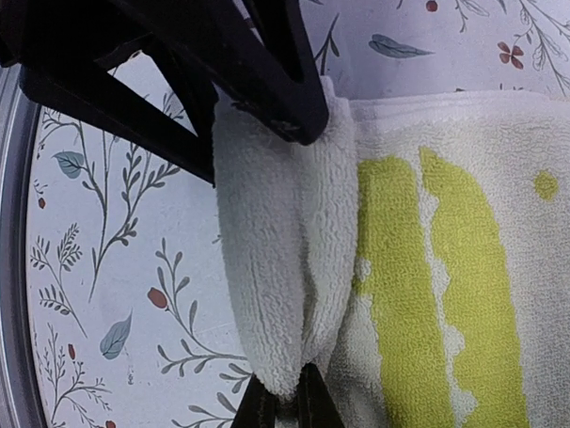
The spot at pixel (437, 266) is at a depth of 91 millimeters.
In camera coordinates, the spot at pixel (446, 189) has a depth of 95 millimeters.
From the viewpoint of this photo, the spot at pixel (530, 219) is 85 millimeters away.
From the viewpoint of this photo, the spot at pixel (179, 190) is 129 millimeters away.
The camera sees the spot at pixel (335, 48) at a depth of 122 millimeters.
